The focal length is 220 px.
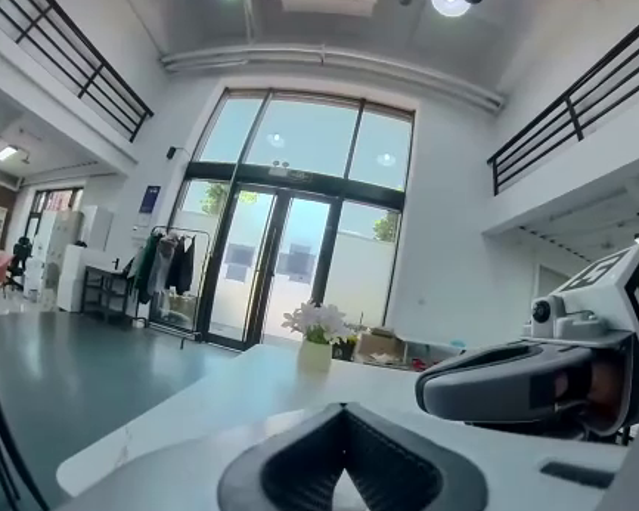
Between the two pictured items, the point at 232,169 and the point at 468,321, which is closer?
the point at 468,321

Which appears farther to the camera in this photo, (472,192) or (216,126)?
(216,126)

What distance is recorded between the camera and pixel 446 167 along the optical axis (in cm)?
311.8

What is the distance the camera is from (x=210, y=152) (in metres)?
3.69

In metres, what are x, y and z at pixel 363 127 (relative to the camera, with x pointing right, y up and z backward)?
(0.728, 2.246, -3.677)

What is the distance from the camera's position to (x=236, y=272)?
3210mm

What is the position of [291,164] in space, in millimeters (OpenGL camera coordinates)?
(-457, 1467, -3559)

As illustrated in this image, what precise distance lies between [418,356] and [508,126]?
391.4 cm

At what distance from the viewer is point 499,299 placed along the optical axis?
263.8 centimetres

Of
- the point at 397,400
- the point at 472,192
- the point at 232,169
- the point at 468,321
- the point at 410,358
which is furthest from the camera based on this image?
the point at 232,169

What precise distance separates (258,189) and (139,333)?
274.3cm

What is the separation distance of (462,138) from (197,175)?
4.46 m

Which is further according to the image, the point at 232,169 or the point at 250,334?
the point at 232,169

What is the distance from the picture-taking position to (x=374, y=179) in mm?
3451

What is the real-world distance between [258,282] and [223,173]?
6.221 ft

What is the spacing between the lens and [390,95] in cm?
347.0

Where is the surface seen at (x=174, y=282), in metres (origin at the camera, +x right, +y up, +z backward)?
(-1.933, -0.309, -2.718)

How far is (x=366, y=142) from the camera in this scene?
3.61 metres

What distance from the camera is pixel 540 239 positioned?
109.08 inches

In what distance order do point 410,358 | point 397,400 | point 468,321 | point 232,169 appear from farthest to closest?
1. point 232,169
2. point 468,321
3. point 410,358
4. point 397,400

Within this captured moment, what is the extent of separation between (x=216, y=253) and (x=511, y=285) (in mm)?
4488

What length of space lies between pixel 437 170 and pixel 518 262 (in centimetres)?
191.5

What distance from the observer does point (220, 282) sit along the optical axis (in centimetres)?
319.0
